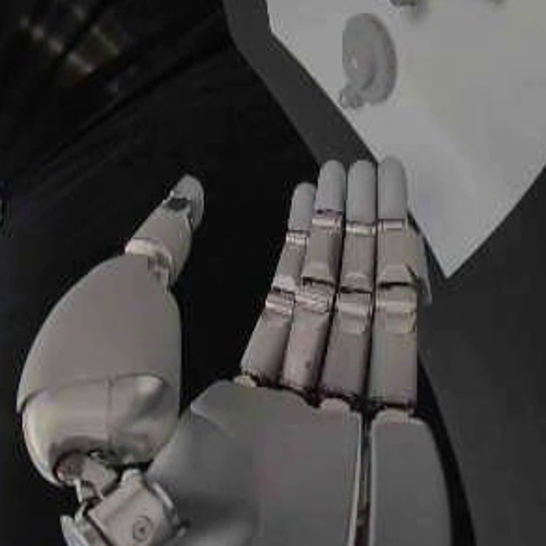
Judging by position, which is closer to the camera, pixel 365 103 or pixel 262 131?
pixel 365 103

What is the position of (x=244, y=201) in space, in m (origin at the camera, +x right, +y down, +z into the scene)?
(-0.090, -0.183, 0.799)

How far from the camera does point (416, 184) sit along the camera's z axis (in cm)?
20.1

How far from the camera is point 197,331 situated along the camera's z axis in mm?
704

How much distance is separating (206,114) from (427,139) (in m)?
0.937

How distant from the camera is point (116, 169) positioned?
89.8cm

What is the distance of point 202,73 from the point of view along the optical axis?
0.987 m

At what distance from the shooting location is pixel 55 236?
84.5 centimetres

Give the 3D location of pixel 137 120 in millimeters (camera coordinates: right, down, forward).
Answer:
(-601, -550, 960)

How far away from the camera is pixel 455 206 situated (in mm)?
165

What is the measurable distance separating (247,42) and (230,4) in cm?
9.1

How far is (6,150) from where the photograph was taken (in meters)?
0.842

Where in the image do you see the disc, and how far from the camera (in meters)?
(369, 58), 0.162 meters

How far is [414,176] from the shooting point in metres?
0.199

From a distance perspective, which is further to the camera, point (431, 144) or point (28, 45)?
point (28, 45)

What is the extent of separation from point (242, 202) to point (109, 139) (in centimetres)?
74.1

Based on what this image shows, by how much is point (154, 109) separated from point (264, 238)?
2.417ft
